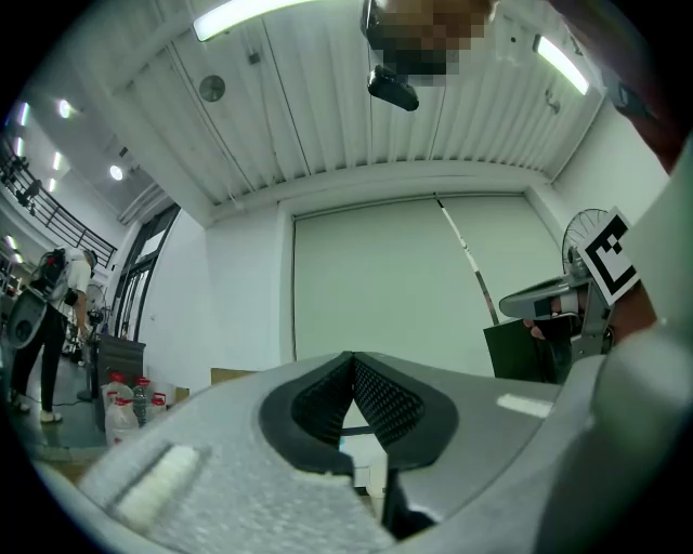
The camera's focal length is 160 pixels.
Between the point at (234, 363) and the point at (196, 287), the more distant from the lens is the point at (196, 287).
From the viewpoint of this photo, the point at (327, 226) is 1.7 meters away.
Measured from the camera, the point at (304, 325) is 1.3 meters away.
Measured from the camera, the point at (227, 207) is 1.6 meters away.
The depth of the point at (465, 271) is 1.3 meters.
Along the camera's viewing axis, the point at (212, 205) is 1.6 meters out.
